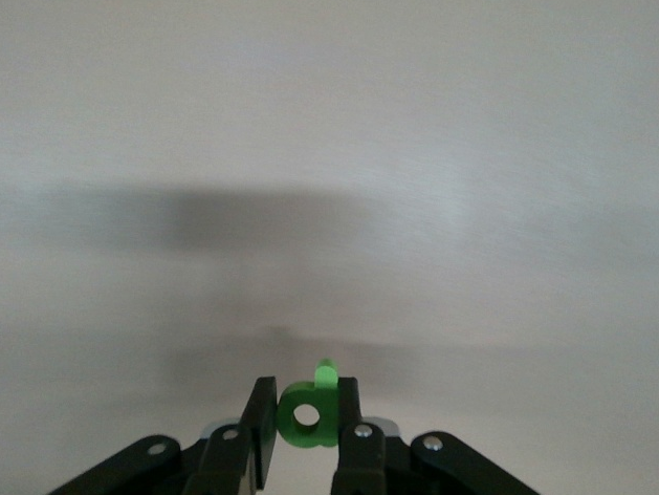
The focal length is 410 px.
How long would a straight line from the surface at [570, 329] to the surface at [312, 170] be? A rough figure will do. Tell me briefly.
Roughly 16 centimetres in a straight line.
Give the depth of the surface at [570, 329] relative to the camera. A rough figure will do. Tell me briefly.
Looks like 21 centimetres.
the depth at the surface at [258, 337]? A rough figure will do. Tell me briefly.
That's 21 centimetres.
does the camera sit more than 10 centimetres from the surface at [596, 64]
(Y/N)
Y.
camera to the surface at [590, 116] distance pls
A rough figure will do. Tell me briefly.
About 20 centimetres from the camera.
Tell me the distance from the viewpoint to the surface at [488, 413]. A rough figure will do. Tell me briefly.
The surface at [488, 413] sits about 21 centimetres away.
